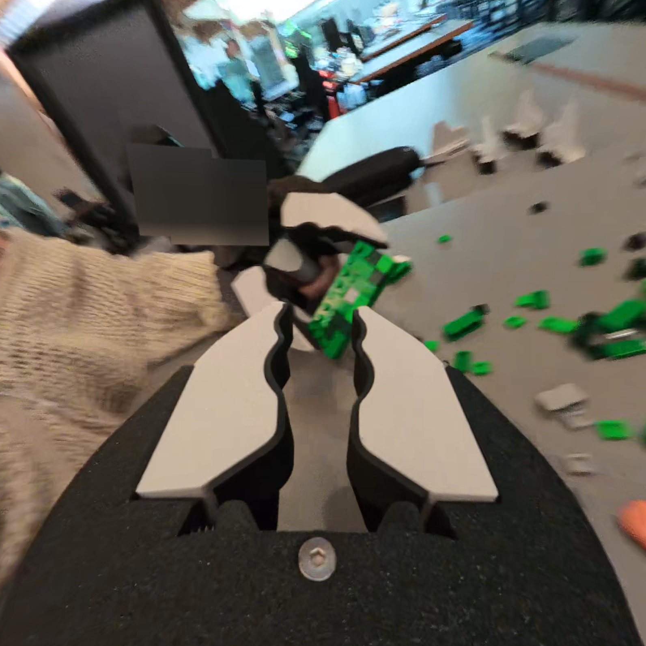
Seen from the camera, the spot at pixel (23,115) lies at a depth of 4.490 m.
The camera is separated from the assembly at (353,294) by 0.185 m.
The spot at pixel (525,31) sits deeper in the scene than the spot at pixel (514,54), by 0.209 m.
The distance from the camera to the spot at pixel (372,57) comes out to 3.043 m.
Seen from the camera, the spot at pixel (420,405) lies at a depth of 0.080 m.
In camera coordinates, the spot at pixel (489,255) has a depth of 0.274 m.
The distance of the spot at pixel (489,255) from the assembly at (353,294) is about 0.156 m.
From where the picture was taken, the spot at pixel (640,374) is about 0.160 m away.
